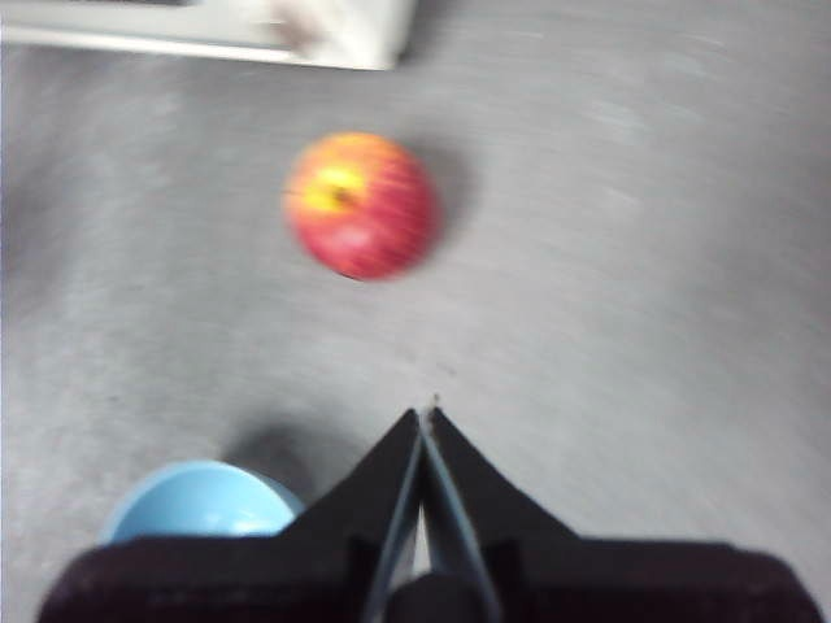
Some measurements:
fingertip-to-apple displacement	3 centimeters left, then 2 centimeters up, then 17 centimeters forward
the bowl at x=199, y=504 offset left or right of the jaws	12 centimeters left
the bowl depth	32 centimeters
Cam-frame TCP up/down to face the bowl	Down
